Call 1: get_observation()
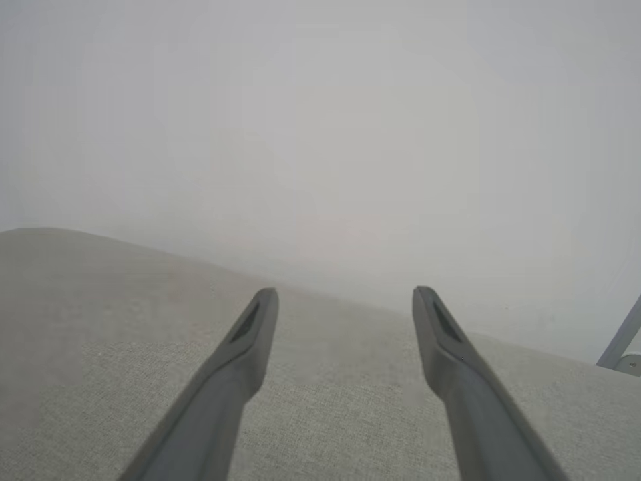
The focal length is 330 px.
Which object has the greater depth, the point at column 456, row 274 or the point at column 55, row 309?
The point at column 456, row 274.

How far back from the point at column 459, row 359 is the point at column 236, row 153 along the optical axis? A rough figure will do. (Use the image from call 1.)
Roughly 446 millimetres.

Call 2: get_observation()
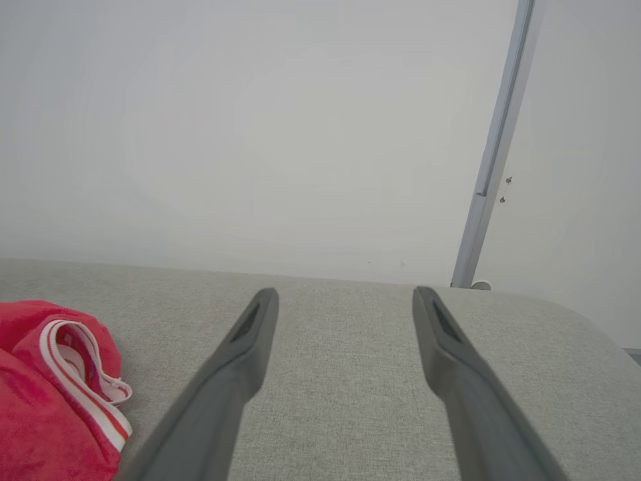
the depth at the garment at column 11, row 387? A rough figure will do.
Roughly 194 millimetres.

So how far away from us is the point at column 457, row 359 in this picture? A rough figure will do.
Roughly 73 millimetres.

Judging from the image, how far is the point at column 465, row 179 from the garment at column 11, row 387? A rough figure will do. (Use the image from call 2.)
Roughly 569 millimetres.

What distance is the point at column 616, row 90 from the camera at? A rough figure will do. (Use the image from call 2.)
Roughly 507 millimetres.

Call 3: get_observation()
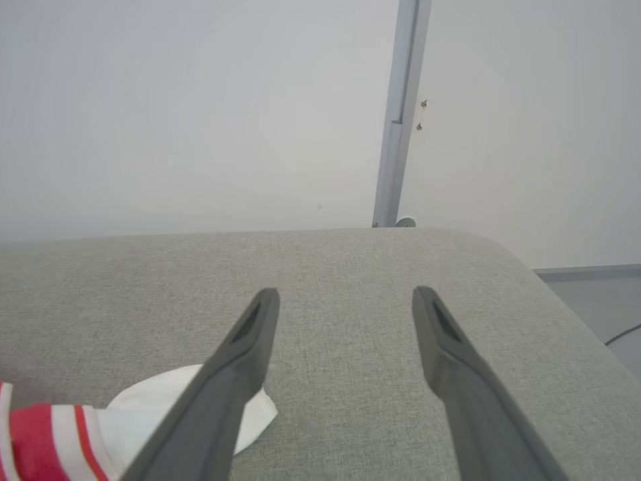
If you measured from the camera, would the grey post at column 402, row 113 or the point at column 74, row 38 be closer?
The point at column 74, row 38.

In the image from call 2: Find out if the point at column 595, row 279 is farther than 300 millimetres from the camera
Yes.

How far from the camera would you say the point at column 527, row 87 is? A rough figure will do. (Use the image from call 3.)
Roughly 545 millimetres.

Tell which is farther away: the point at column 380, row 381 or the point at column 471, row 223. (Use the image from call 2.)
The point at column 471, row 223.

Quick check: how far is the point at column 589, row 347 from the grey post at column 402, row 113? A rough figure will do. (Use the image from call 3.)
Roughly 418 millimetres.

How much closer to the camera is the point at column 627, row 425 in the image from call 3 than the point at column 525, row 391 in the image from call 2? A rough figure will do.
74 millimetres.

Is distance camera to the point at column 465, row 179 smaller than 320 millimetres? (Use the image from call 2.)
No.

